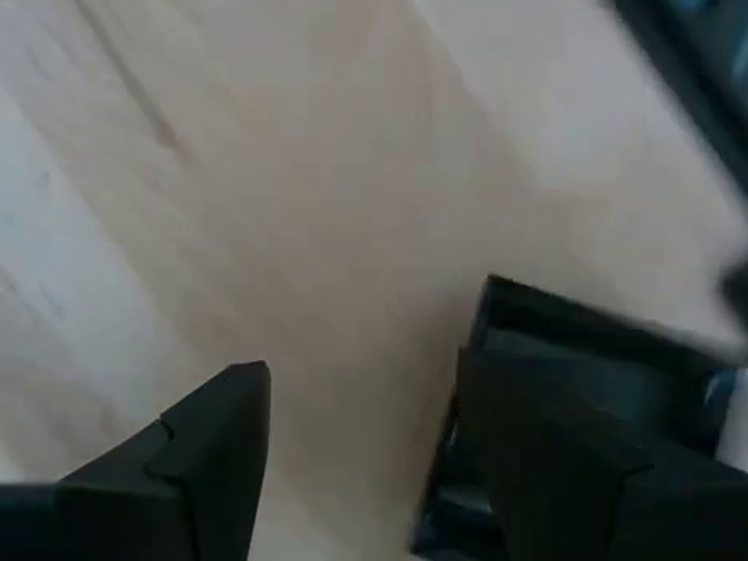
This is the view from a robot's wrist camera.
- the small black square plate located at column 597, row 339 offset from gripper (L/R): right by 6.0 centimetres
- tool tip to the small black square plate located at column 597, row 339 along axis: 1.7 centimetres
